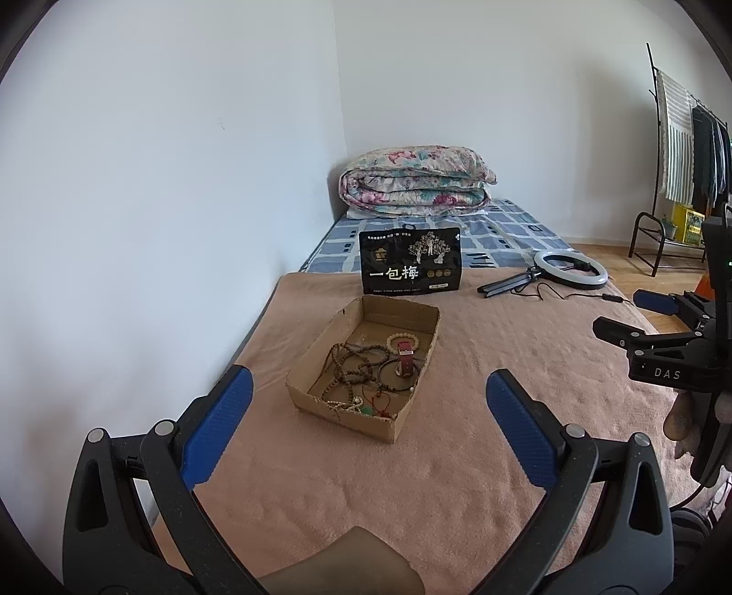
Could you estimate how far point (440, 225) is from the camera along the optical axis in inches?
45.66

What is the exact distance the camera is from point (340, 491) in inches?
11.02

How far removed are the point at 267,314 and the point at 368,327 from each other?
246mm

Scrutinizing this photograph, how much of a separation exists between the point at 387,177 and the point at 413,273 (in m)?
0.74

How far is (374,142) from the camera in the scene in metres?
1.56

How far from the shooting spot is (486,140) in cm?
146.9

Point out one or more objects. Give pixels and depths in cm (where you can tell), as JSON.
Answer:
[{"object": "folded floral quilt", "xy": [417, 181], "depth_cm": 121.6}, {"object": "ring light", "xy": [569, 270]}, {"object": "black snack bag", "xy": [410, 262], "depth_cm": 63.7}, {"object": "brown bead strands", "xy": [351, 366]}, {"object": "cream bead bracelet", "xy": [401, 340]}, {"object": "thin black ring", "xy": [397, 374]}]

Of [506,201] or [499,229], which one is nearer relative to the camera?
[499,229]

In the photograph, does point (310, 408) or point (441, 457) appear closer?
point (441, 457)

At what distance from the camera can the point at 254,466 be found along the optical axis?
0.31 m

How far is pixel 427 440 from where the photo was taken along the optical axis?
334 mm

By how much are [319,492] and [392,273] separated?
476mm

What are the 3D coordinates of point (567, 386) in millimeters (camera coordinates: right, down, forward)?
(333, 161, 360)

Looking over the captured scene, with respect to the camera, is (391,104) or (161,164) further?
(391,104)

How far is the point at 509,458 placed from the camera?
285mm

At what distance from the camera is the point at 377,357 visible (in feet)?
1.58

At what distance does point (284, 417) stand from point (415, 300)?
0.39m

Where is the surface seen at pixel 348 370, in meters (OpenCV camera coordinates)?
(-0.030, 0.136, 0.461)
